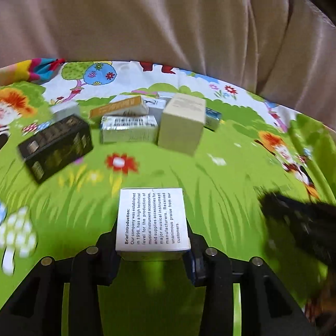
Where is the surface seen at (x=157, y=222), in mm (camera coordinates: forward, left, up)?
(85, 6, -30)

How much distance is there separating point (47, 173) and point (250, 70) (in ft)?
1.857

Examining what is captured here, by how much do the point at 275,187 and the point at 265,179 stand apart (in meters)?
0.022

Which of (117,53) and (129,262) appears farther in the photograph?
(117,53)

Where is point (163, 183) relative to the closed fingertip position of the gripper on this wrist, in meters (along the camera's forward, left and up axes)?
(0.036, -0.009, 0.027)

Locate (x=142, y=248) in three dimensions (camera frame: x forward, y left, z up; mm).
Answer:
(74, 13, -42)

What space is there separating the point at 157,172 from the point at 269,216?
0.144 m

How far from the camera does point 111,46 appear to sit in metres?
0.329

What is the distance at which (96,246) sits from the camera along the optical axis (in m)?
0.073

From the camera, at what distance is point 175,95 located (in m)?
0.228

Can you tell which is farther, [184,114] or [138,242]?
[184,114]

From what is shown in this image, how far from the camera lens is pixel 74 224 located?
4.37 inches

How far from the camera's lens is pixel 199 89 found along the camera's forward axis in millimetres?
402

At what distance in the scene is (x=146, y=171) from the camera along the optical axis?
6.74 inches

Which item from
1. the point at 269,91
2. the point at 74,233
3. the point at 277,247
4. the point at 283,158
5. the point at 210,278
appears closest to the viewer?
the point at 210,278

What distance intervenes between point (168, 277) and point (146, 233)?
50 mm

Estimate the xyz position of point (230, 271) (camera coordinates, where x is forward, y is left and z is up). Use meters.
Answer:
(0.061, -0.032, -0.048)

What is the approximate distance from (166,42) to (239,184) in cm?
40.0

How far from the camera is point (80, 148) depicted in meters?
0.159

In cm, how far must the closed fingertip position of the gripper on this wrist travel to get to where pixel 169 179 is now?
5.4

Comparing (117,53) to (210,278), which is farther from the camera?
(117,53)

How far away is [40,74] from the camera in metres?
0.272

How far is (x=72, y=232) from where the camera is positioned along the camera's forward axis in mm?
106

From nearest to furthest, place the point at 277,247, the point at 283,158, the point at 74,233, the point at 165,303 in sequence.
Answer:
1. the point at 165,303
2. the point at 74,233
3. the point at 277,247
4. the point at 283,158

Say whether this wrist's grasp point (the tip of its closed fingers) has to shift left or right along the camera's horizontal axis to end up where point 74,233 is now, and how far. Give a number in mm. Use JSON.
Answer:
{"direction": "left", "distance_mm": 61}

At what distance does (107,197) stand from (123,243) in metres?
0.072

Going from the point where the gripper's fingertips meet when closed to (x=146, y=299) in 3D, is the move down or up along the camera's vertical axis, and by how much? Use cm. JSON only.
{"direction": "down", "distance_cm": 4.8}
